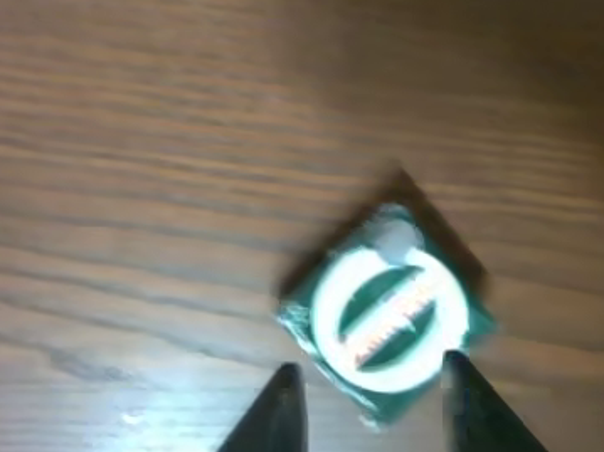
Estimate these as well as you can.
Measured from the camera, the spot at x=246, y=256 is 22.9 centimeters away.
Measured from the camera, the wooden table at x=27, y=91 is 22.0 centimeters away.
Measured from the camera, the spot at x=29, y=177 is 22.3 centimeters away.
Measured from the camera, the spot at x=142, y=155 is 22.4 centimeters away.
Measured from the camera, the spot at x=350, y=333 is 21.1 centimeters away.
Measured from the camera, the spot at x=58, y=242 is 22.5 centimeters away.
